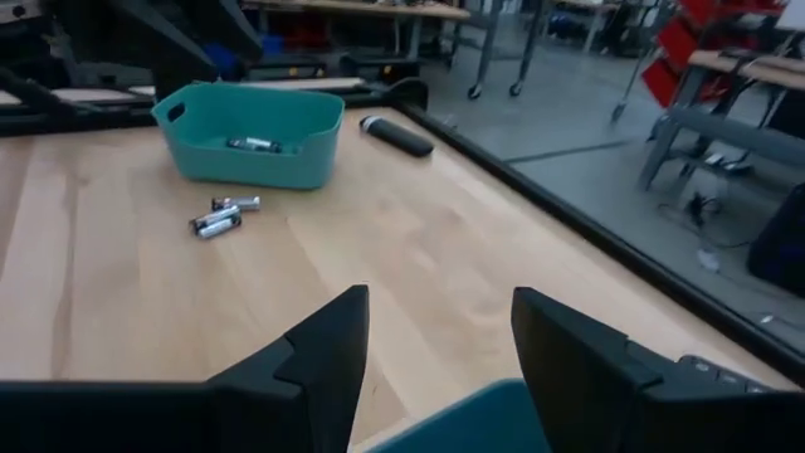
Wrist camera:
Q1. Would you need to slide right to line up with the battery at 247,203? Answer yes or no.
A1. no

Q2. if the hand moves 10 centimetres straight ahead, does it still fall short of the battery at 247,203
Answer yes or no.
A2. yes

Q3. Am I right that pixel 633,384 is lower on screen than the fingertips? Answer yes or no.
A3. yes

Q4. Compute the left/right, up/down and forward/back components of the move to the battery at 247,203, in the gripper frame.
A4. 18.3 centimetres to the left, 7.4 centimetres down, 32.7 centimetres forward

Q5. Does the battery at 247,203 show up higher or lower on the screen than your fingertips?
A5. higher

